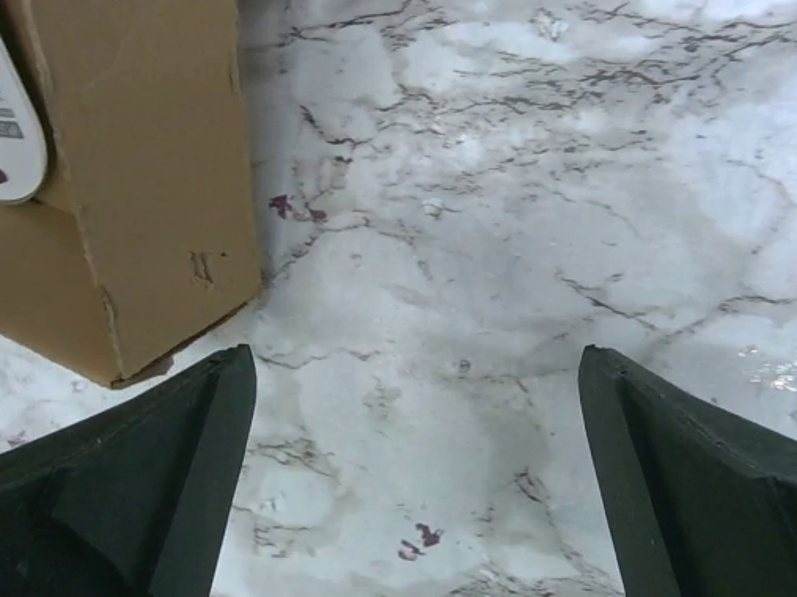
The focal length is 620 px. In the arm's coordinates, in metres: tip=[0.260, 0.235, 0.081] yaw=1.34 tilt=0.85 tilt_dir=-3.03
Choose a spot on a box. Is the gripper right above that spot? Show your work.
Box: at (131, 253)
Where the gripper would land: (493, 327)
Offset right in the picture ≈ -0.082 m
Offset up in the picture ≈ 0.028 m
Picture right, in the arm's axes = (cos(yaw), sin(yaw)) = (cos(1.34), sin(1.34)) = (0.229, 0.973)
Picture up, in the arm's axes = (-sin(yaw), cos(yaw)) = (-0.973, 0.229)
Move = offset right · picture right + offset up · picture up = -0.082 · (0.229, 0.973) + 0.028 · (-0.973, 0.229) = (-0.046, -0.073) m
New position = tip + move = (0.260, 0.235) + (-0.046, -0.073) = (0.214, 0.162) m
Length of the move = √((-0.046)² + (-0.073)²) = 0.086 m
Lined up (within 0.02 m)? 0.086 ≥ 0.02, so no
